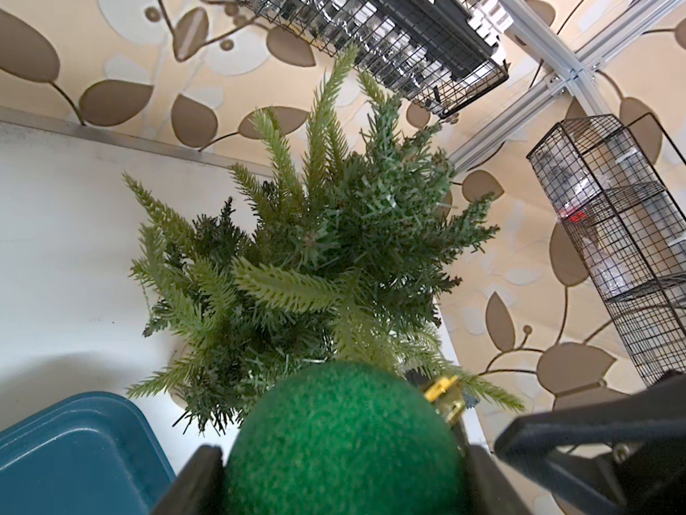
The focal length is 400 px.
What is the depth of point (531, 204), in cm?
78.6
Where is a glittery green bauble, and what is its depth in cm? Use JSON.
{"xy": [344, 509], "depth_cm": 7.0}
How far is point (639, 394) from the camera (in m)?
0.137
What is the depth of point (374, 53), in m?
0.378
